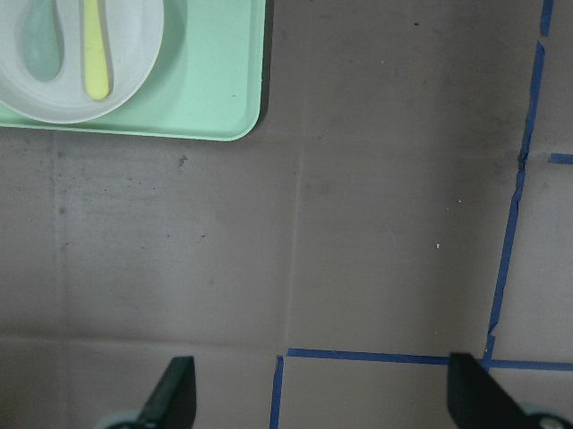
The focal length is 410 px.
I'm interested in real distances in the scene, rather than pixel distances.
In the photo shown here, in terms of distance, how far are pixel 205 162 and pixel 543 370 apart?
1.489 ft

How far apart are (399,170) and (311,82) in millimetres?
129

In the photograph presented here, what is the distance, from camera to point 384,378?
1.569 ft

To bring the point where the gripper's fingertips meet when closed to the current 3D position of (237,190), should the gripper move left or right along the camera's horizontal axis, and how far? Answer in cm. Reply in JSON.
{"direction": "left", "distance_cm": 6.8}

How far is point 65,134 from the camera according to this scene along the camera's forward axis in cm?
42.1

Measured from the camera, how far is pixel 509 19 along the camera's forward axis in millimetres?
408

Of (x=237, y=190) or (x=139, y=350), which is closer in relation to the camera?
(x=237, y=190)

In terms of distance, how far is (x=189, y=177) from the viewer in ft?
1.415

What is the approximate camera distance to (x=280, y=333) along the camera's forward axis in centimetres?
46.6

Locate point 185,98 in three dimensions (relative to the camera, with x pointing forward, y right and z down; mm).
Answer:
(415, -107, -114)

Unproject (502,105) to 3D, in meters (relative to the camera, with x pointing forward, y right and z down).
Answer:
(0.423, 0.216, -0.109)

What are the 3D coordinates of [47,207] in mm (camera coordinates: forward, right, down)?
(434, -258, -4)

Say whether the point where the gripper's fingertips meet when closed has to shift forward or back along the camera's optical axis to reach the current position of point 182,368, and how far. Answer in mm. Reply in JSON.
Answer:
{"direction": "back", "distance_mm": 26}

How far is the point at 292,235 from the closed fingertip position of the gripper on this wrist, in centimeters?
28.7

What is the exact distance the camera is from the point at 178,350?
0.467m

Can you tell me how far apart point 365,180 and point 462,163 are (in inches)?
4.05

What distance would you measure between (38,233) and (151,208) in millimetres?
124

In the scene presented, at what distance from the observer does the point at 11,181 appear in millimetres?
429

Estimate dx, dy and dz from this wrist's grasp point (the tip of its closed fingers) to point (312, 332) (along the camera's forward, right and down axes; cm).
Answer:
(30.7, 1.3, 7.7)

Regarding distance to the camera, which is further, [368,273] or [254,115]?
[368,273]

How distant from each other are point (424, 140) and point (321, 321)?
0.225 meters

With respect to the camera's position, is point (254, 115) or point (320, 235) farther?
point (320, 235)

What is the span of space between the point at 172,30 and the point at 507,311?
1.530 ft

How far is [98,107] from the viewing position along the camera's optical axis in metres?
0.410

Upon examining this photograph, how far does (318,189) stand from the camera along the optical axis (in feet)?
1.431
